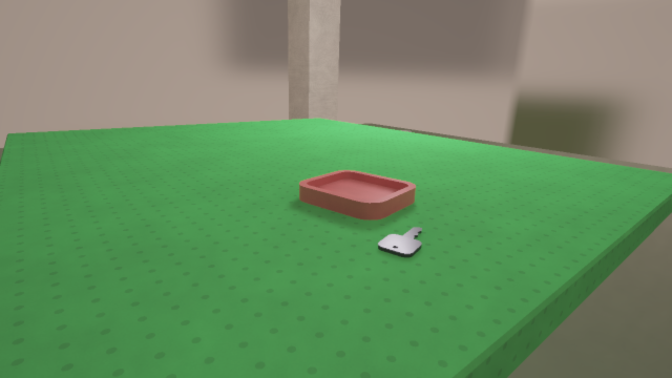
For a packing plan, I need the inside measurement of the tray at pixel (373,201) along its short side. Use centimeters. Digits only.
7.1

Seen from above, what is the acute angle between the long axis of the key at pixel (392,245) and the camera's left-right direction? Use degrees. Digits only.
56

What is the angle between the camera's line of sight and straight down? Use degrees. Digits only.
73

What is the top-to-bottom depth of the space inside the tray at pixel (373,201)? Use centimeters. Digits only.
0.8

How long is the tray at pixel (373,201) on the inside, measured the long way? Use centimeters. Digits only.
7.9

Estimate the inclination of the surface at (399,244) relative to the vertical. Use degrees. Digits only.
89

